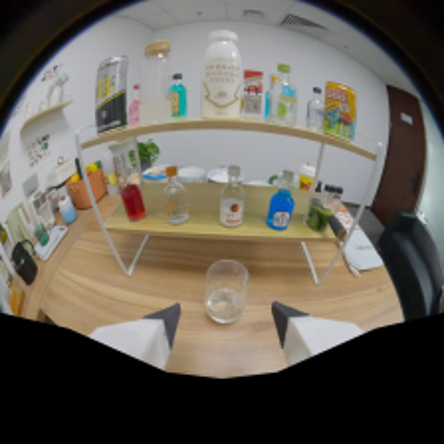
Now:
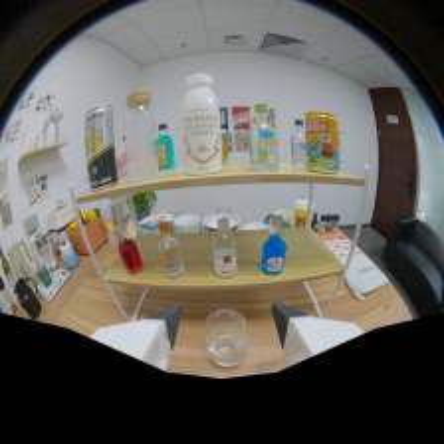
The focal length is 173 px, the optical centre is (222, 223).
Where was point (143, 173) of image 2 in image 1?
[156, 115]
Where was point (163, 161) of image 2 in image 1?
[176, 108]
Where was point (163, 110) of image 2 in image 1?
[173, 67]
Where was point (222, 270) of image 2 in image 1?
[228, 219]
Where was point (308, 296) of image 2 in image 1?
[306, 261]
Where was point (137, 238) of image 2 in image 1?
[141, 185]
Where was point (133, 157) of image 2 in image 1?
[147, 100]
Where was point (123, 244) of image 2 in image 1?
[127, 189]
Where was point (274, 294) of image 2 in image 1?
[273, 253]
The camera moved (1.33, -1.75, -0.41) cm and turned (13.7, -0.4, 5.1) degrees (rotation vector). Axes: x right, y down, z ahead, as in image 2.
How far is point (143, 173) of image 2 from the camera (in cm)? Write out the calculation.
Match in image 1: (156, 115)
Lens distortion: too large to triangulate
Estimated depth ≈ 21.7 cm
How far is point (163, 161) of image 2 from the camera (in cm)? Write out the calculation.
Match in image 1: (176, 108)
Lens distortion: too large to triangulate
Estimated depth ≈ 31.2 cm
